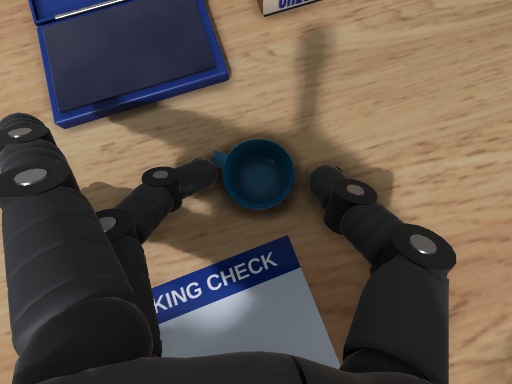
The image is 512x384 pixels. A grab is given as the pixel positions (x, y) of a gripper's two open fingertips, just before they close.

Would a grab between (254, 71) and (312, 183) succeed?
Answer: No

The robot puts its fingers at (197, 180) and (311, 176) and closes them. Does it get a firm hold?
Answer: Yes

